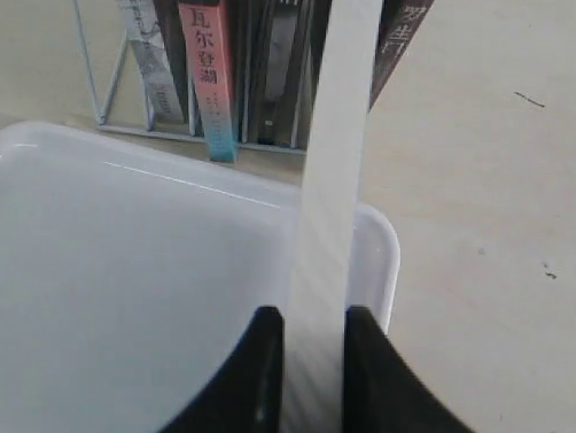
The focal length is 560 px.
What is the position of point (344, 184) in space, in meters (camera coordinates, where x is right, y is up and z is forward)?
(0.012, 0.007, 0.114)

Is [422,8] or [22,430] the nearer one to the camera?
[422,8]

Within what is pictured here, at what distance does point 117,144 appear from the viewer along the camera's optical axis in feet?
1.164

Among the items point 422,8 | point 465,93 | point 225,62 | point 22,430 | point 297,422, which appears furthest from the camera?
point 465,93

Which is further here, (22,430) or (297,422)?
(22,430)

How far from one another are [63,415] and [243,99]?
19.5 cm

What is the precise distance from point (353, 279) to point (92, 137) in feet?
0.602

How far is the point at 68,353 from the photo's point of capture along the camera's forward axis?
0.321m

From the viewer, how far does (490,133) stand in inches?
14.84

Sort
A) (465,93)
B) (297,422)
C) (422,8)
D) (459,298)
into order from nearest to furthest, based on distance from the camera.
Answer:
(297,422), (422,8), (459,298), (465,93)

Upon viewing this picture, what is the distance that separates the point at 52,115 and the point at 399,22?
10.00 inches

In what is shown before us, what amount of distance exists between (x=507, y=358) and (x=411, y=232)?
9.2cm

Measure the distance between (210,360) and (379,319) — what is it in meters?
0.098

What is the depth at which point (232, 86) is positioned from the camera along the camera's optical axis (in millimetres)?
298

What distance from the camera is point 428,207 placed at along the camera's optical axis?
0.359m

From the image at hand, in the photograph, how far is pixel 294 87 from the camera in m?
0.305

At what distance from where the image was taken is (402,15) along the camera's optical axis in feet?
0.673

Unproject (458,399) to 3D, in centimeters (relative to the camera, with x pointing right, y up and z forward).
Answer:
(9.7, -10.4, 32.3)

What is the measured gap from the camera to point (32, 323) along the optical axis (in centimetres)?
32.6

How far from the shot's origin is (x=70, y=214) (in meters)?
0.348

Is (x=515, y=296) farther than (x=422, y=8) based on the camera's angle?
Yes

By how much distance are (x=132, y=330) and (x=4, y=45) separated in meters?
0.216

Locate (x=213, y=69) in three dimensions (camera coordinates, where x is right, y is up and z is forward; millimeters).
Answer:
(-36, 71, 275)
